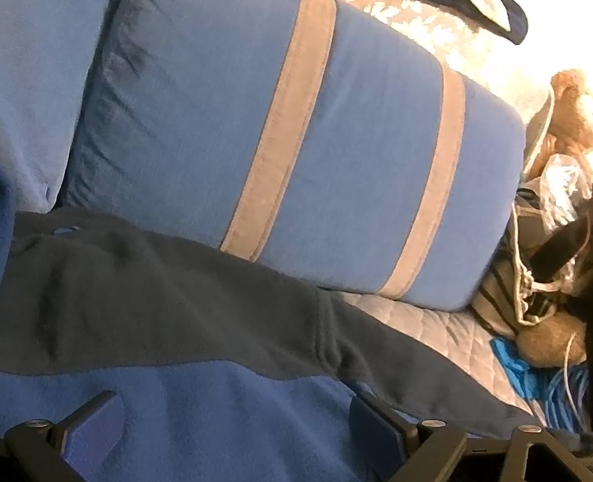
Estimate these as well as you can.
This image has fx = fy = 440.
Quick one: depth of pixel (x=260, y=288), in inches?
14.9 in
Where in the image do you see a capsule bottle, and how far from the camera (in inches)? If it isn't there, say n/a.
n/a
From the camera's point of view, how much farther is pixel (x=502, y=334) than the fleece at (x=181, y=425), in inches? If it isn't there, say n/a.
15.1 in
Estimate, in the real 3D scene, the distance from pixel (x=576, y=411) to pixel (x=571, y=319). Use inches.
5.6 in
